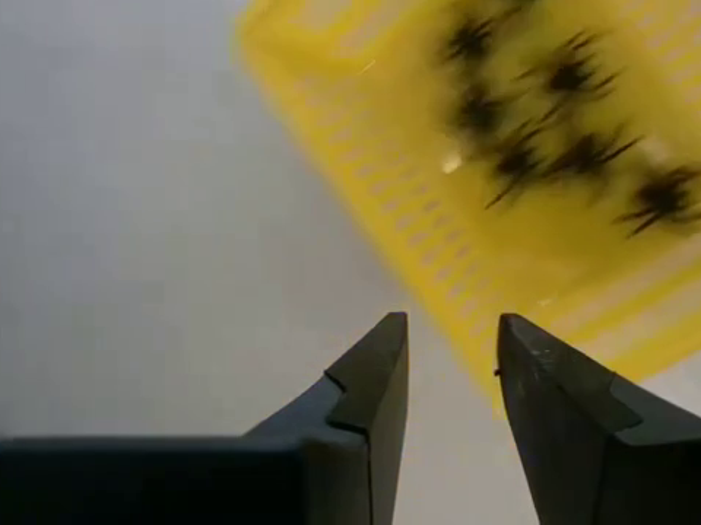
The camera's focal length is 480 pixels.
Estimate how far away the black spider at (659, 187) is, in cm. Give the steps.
Actual span ≈ 1.8 cm
Opposite edges: (656, 170), (666, 220)
Apparent span = √((666 - 656)² + (220 - 170)²) = 51 px
Distance from the camera = focal length · actual span / apparent span = 480 · 1.8 / 51 = 16.9 cm
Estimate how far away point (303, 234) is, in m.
0.209
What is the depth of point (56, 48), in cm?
21.8
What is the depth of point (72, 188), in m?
0.233
